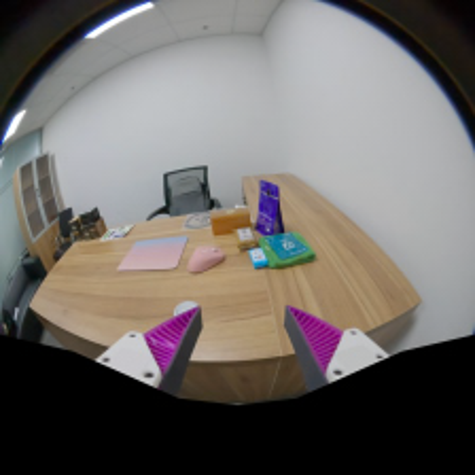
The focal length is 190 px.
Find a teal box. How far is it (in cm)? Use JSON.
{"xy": [283, 251], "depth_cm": 54.0}
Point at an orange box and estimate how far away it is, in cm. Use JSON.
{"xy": [227, 221], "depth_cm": 70.4}
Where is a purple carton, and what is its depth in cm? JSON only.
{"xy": [270, 208], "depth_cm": 63.0}
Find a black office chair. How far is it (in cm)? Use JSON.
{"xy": [189, 191], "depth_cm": 149.2}
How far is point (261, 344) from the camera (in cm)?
32.1
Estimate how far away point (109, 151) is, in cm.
171.3
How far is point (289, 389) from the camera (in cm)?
38.4
